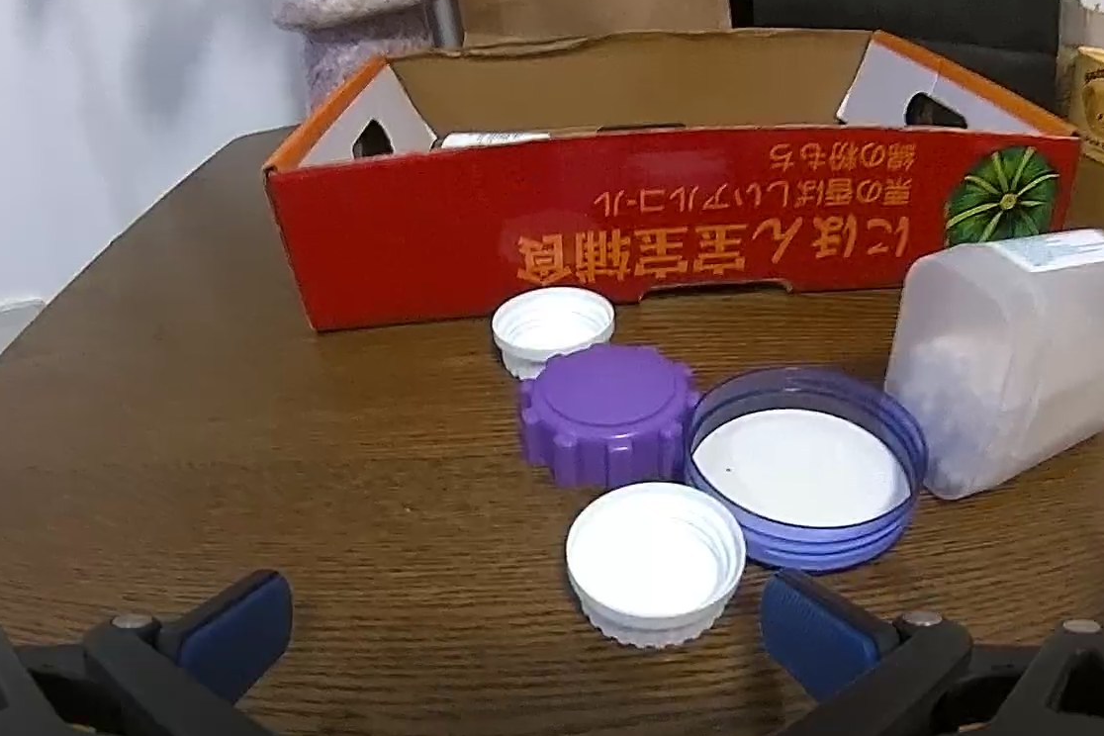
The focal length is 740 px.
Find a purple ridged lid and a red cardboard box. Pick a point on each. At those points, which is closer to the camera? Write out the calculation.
Purple ridged lid: pixel (607, 413), depth ~ 20.5 cm
Red cardboard box: pixel (662, 230), depth ~ 26.2 cm
Compare the depths: 20.5 < 26.2
Answer: purple ridged lid
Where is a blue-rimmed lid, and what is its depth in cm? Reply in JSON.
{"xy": [805, 472], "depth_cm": 19.4}
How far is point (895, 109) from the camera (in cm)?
38.2
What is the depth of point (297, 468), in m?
0.227
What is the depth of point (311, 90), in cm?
51.8
